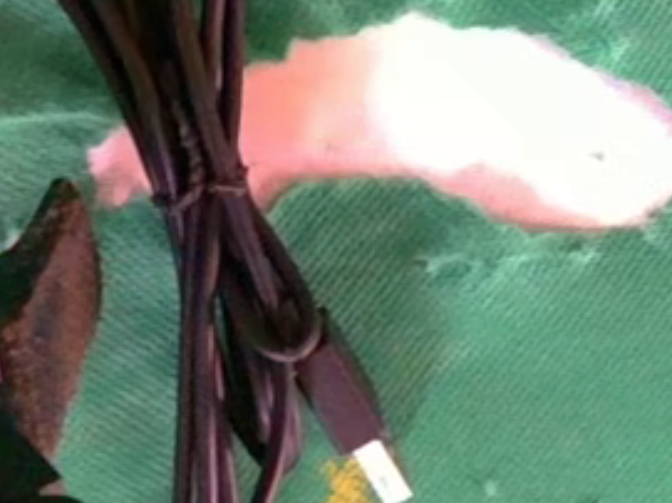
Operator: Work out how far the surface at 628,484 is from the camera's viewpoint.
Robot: 18.0 cm.
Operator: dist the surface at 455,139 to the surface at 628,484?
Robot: 6.4 cm.
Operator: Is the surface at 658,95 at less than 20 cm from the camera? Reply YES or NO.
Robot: YES.
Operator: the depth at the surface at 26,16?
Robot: 15.2 cm.
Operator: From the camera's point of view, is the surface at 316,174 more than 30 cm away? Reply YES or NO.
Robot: NO.
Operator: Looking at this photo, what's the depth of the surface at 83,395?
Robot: 16.4 cm.
